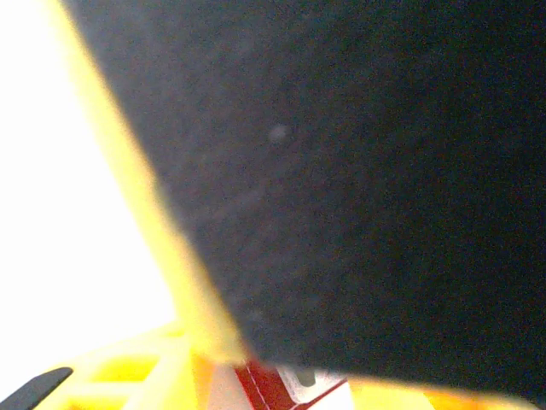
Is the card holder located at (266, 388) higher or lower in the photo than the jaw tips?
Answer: Lower.
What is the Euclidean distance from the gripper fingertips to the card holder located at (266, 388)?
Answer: 20 mm.
